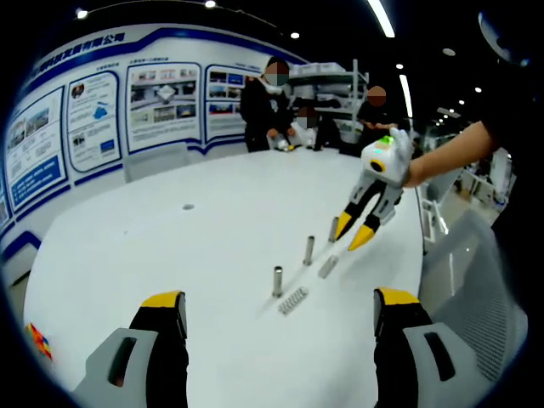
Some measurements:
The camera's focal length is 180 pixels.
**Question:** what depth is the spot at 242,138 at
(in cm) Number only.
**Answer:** 250.3

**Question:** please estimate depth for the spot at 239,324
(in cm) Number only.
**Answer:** 20.3

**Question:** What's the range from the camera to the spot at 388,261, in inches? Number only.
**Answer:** 12.1

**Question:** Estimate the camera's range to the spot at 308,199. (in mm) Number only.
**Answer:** 567

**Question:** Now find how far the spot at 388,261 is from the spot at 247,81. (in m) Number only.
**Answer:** 2.776

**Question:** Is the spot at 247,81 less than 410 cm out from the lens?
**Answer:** yes

